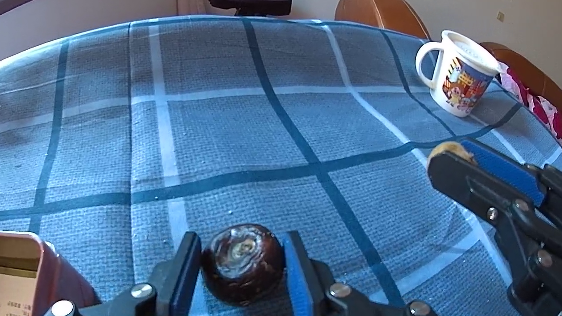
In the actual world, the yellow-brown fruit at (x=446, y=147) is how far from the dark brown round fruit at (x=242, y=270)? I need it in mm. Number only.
110
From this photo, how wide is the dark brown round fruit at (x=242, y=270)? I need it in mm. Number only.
38
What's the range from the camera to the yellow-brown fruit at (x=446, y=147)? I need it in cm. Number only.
10.1
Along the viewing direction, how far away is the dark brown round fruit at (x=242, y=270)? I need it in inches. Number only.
4.3
